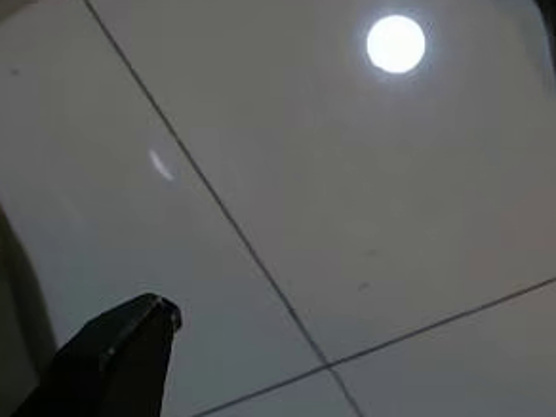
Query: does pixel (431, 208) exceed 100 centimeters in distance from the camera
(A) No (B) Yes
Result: (A) No
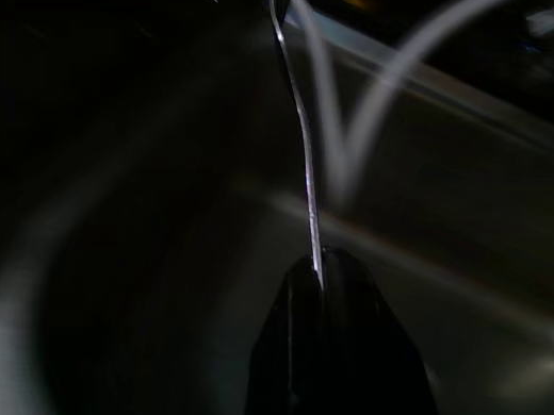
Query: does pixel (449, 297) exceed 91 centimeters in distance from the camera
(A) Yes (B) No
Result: (B) No
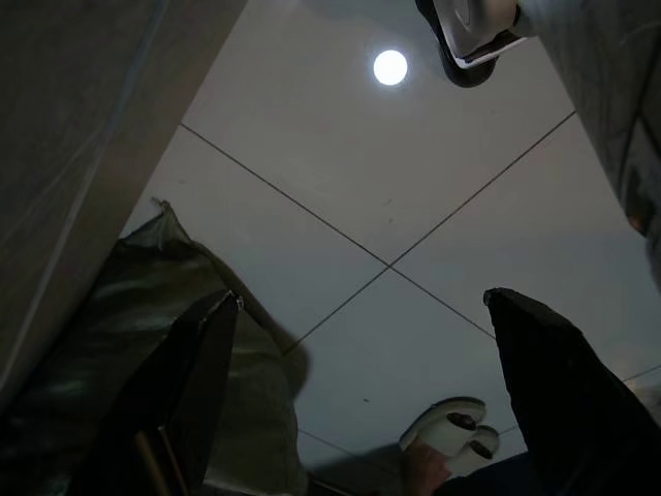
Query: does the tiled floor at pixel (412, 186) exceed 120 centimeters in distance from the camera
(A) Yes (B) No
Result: (B) No
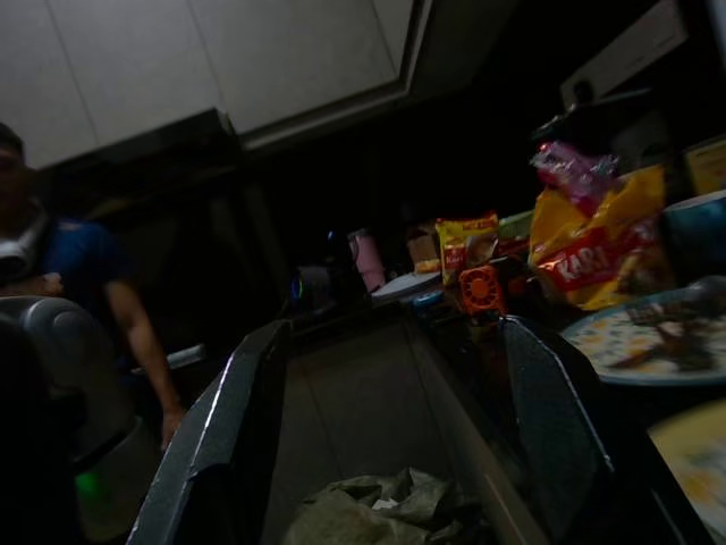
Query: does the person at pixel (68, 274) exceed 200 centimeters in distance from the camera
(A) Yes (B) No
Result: (B) No
